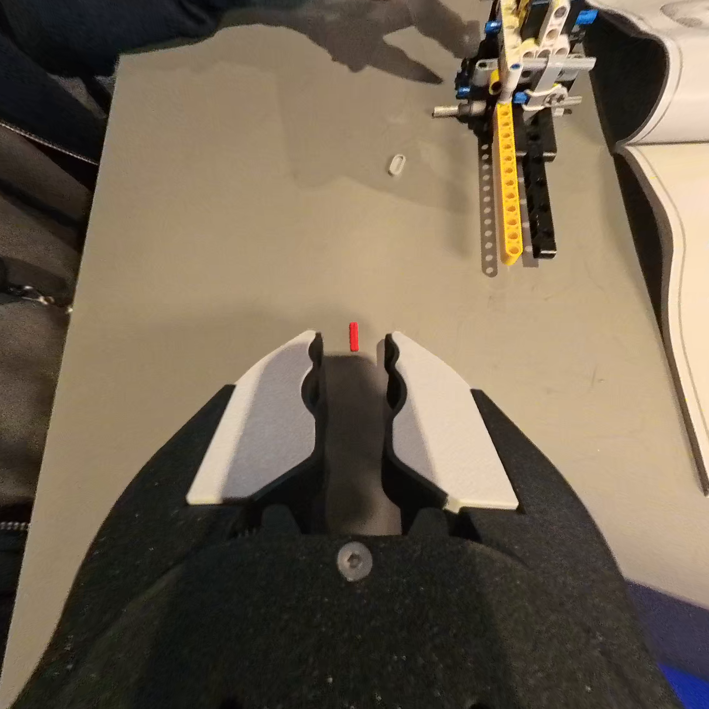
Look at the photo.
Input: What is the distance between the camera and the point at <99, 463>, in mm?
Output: 149 mm.
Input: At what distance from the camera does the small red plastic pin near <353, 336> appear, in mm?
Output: Depth: 156 mm.
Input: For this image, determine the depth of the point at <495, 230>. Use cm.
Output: Estimated at 17.2 cm.
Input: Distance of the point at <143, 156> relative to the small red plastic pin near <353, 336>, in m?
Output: 0.199 m
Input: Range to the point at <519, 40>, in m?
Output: Looks like 0.157 m.
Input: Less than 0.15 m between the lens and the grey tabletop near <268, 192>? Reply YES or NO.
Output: NO
